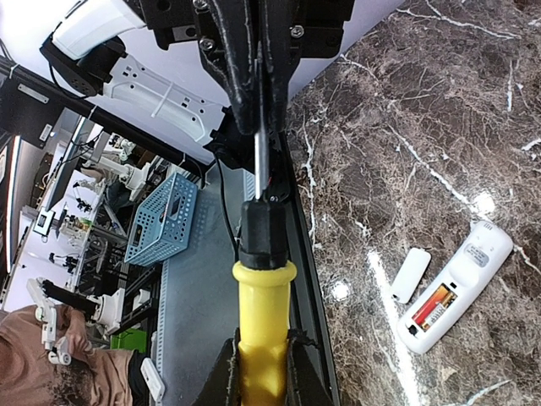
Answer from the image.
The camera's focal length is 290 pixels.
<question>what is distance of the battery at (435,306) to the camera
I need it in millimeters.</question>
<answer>224 millimeters.</answer>
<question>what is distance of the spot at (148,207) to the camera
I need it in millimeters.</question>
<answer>910 millimeters.</answer>
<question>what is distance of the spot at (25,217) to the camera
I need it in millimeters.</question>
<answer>2643 millimeters.</answer>
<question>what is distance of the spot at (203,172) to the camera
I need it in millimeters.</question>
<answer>803 millimeters.</answer>
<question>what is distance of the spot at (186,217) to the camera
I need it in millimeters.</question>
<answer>728 millimeters.</answer>
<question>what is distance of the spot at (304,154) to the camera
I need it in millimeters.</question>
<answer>501 millimeters.</answer>
